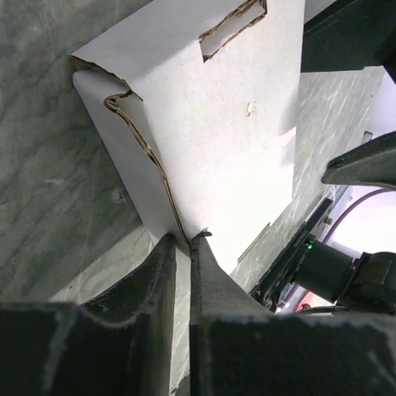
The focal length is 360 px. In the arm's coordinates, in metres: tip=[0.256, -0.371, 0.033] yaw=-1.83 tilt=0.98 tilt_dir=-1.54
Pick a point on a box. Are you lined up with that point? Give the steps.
Box: at (222, 124)
Going straight down, the gripper lands at: (146, 222)
Offset right in the picture ≈ 0.008 m
Offset up in the picture ≈ 0.053 m
Picture right, in the arm's axes = (cos(yaw), sin(yaw)) = (cos(-1.83), sin(-1.83)) = (-0.256, -0.967)
Picture up, in the arm's axes = (-sin(yaw), cos(yaw)) = (0.967, -0.256)
Move = offset right × picture right + offset up × picture up = 0.008 × (-0.256, -0.967) + 0.053 × (0.967, -0.256) = (0.049, -0.021) m
Target = tip + move = (0.256, -0.371) + (0.049, -0.021) = (0.305, -0.392) m
Length of the move = √(0.049² + (-0.021)²) = 0.053 m
Lined up (within 0.02 m)? 0.053 ≥ 0.02, so no
